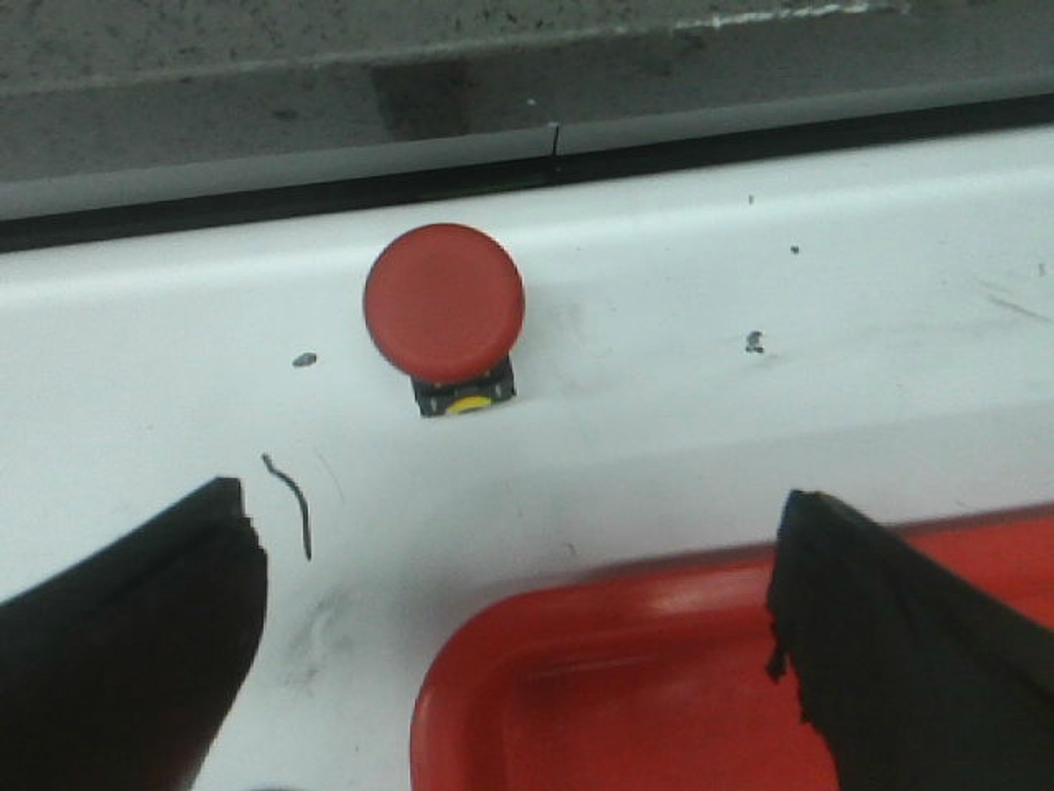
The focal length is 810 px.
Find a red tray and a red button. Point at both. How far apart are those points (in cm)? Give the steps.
Red tray: pixel (623, 683), depth ≈ 23.9 cm
Red button: pixel (445, 287), depth ≈ 19.3 cm
Offset across the image ≈ 12.2 cm
Depth offset = 23.9 − 19.3 = 4.6 cm
Total distance = √(offset across the image² + depth offset²) = √(12.2² + 4.6²) = 13.0 cm
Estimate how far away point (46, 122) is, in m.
0.190
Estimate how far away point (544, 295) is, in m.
0.269
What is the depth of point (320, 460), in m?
0.254
